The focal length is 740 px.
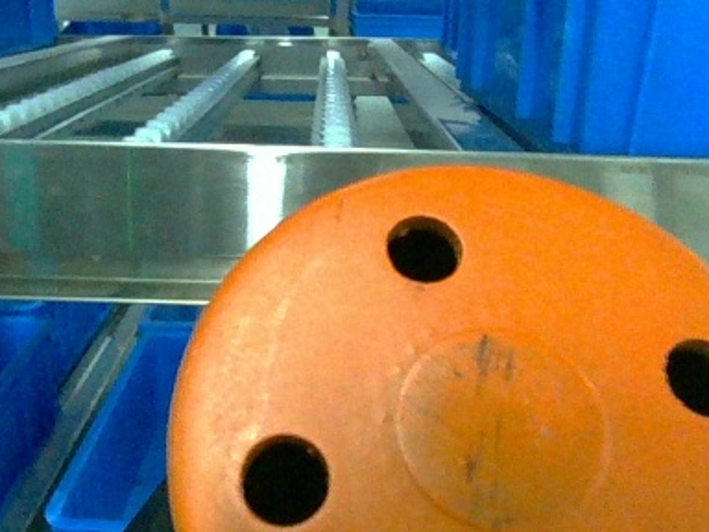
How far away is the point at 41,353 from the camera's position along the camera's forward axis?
1030 millimetres

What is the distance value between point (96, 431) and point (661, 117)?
637 millimetres

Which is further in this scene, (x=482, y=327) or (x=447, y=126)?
(x=447, y=126)

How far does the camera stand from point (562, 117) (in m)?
0.450

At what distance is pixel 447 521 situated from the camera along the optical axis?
69 mm

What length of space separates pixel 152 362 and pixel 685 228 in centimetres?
77.7

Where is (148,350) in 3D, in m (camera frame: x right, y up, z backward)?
(-0.286, -0.117, -1.013)

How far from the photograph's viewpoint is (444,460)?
0.231ft

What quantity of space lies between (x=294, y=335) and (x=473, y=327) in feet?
0.059

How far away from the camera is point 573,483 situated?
2.77 inches

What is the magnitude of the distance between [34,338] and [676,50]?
0.893 meters

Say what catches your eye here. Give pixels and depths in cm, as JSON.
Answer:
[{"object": "orange cap", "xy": [499, 444], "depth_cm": 7.1}]

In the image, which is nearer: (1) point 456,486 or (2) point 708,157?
(1) point 456,486

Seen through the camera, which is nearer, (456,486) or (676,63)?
(456,486)

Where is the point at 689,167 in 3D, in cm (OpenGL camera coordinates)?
(18.4, 5.4, -42.3)

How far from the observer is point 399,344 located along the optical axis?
0.074 meters

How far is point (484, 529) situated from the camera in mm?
69

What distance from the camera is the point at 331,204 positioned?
83 mm
